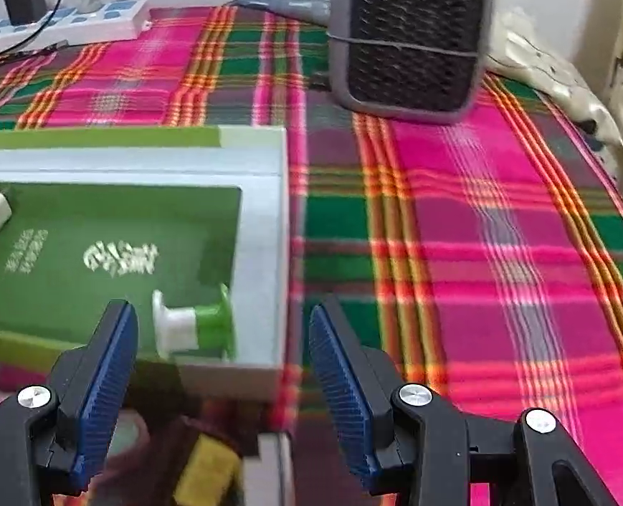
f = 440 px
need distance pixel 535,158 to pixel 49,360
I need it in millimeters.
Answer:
approximately 346 millimeters
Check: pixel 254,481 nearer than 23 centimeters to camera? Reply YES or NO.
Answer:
YES
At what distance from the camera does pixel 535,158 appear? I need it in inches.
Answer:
approximately 12.3 inches
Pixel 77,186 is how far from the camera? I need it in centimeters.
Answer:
approximately 24.7 centimeters
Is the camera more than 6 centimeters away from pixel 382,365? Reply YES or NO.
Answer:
YES
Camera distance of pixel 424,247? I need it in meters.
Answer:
approximately 0.242 meters
